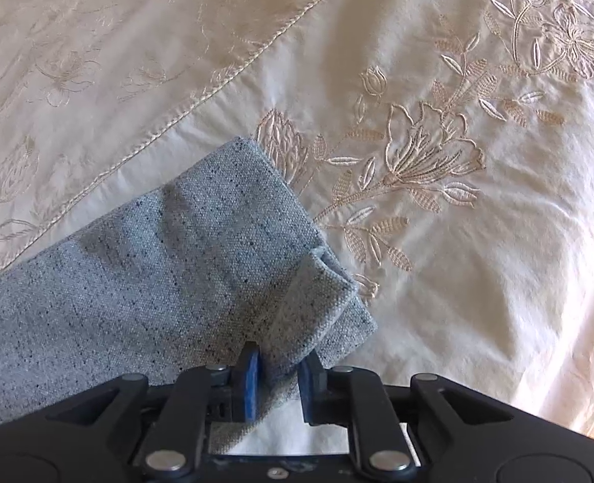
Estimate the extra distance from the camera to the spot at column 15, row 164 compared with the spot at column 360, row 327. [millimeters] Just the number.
67

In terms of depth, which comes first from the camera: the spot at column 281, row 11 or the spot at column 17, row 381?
spot at column 17, row 381

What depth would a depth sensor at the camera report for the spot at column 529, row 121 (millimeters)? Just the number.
188

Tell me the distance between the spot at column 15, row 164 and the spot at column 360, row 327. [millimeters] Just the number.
265

